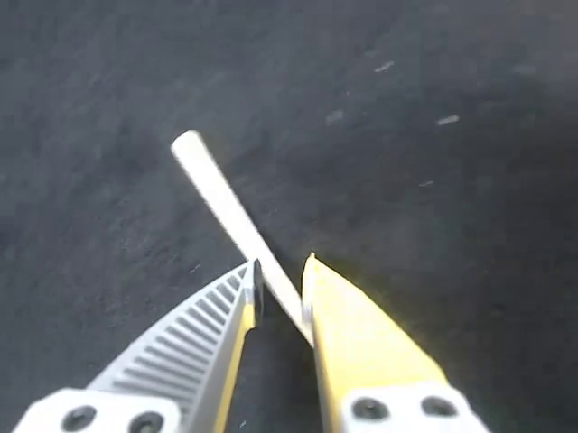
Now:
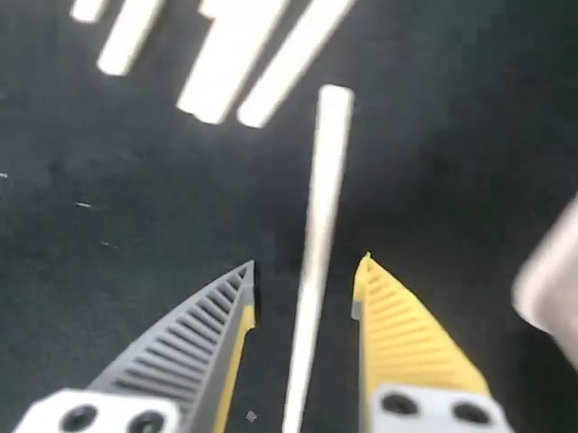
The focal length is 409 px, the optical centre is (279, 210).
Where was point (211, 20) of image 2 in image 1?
out of view
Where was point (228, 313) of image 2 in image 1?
on the gripper
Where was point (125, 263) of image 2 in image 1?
[441, 205]
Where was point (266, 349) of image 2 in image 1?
[571, 360]
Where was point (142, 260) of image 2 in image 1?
[464, 204]
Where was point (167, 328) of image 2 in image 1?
on the gripper
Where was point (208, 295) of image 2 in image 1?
on the gripper
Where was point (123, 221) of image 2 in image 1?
[462, 149]
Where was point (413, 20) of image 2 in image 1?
out of view
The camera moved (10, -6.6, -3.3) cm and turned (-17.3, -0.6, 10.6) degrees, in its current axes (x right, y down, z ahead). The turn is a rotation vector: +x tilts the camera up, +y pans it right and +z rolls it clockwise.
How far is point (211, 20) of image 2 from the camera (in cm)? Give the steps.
Same point in image 1: out of view, so can't triangulate
Depth by eye ≈ 11.4 cm
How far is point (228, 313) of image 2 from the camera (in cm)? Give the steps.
Same point in image 1: it moves with the camera, so can't triangulate
Depth by eye ≈ 10.8 cm
